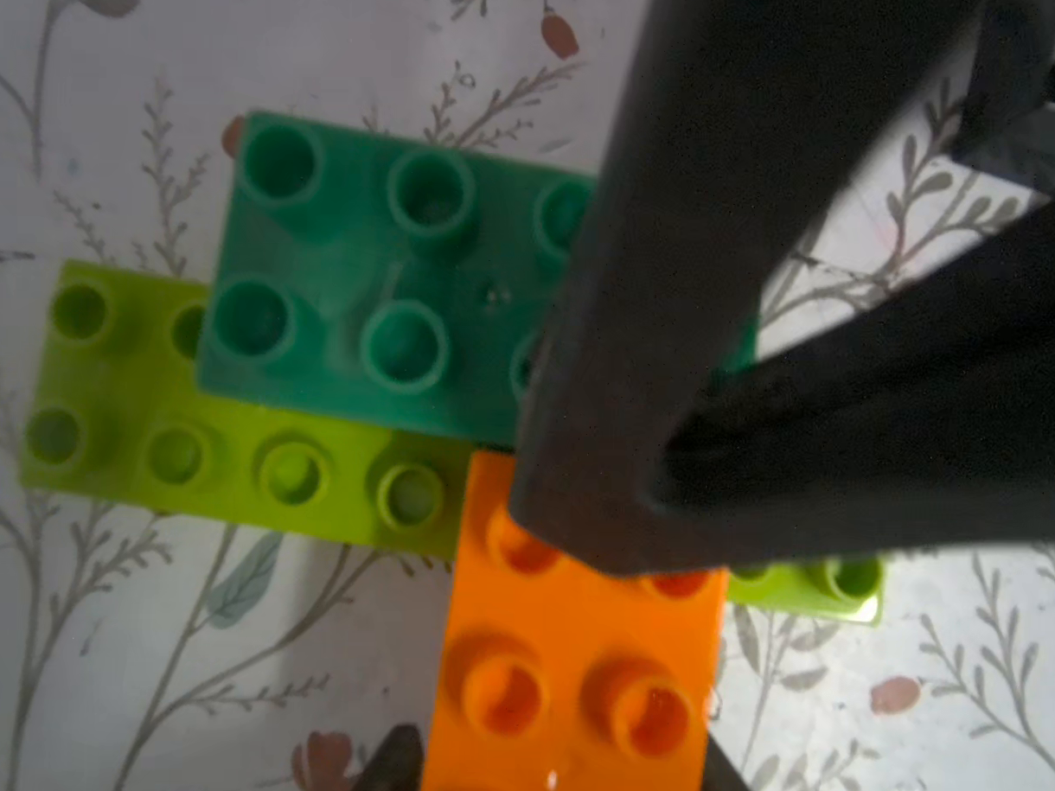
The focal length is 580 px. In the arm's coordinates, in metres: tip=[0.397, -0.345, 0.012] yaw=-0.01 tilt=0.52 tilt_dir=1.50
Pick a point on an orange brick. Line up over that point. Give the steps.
Orange brick: at (577, 719)
Going straight down, the gripper lands at: (558, 752)
Offset right in the image ~ 0.002 m
Offset up in the image ~ 0.015 m
Image right, in the arm's axes = (cos(yaw), sin(yaw)) = (cos(-0.01), sin(-0.01)) = (1.000, -0.010)
Image up, in the arm's axes = (-sin(yaw), cos(yaw)) = (0.010, 1.000)
Move = offset right * image right + offset up * image up = 0.002 * (1.000, -0.010) + 0.015 * (0.010, 1.000) = (0.002, 0.015) m
Target = tip + move = (0.397, -0.345) + (0.002, 0.015) = (0.399, -0.330) m
Distance to move = sqrt(0.002**2 + 0.015**2) = 0.015 m
Lined up already (within 0.02 m)? 0.015 < 0.02, so yes
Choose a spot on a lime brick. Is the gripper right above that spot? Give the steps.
Lime brick: at (233, 459)
Going straight down, the gripper lands at: (558, 752)
Offset right in the image ~ -0.047 m
Offset up in the image ~ 0.046 m
Image right, in the arm's axes = (cos(yaw), sin(yaw)) = (cos(-0.01), sin(-0.01)) = (1.000, -0.010)
Image up, in the arm's axes = (-sin(yaw), cos(yaw)) = (0.010, 1.000)
Move = offset right * image right + offset up * image up = -0.047 * (1.000, -0.010) + 0.046 * (0.010, 1.000) = (-0.047, 0.046) m
Target = tip + move = (0.397, -0.345) + (-0.047, 0.046) = (0.350, -0.299) m
Distance to move = sqrt((-0.047)**2 + 0.046**2) = 0.066 m
Lined up (within 0.02 m)? 0.066 >= 0.02, so no
